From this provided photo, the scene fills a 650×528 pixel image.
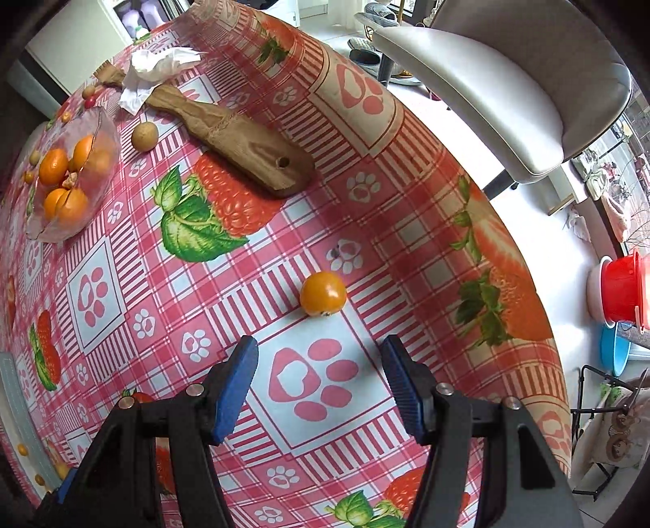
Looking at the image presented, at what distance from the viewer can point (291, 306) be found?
0.429ft

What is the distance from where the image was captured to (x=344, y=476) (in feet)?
0.37

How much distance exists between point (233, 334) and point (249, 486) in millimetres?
100

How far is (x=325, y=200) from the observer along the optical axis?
0.14 m

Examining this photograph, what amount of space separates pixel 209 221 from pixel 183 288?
0.04m

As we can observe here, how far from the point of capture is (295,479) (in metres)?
0.11

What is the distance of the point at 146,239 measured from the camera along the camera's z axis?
13.9cm

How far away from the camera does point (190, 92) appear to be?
0.16 metres

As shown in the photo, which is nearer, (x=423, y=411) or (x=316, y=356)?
(x=423, y=411)

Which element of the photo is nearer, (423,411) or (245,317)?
(423,411)

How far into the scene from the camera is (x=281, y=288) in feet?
0.43

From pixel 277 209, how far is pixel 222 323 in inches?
2.80

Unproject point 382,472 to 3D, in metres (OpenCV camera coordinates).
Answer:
(0.038, 0.116, 0.112)

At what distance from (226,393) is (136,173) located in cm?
18.3

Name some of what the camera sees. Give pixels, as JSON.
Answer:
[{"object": "wooden board", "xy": [232, 134]}]

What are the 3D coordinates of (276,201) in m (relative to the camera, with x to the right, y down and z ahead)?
(-0.025, -0.044, 0.141)

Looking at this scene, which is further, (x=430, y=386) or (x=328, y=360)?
(x=328, y=360)

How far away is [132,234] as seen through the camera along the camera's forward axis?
13.9cm
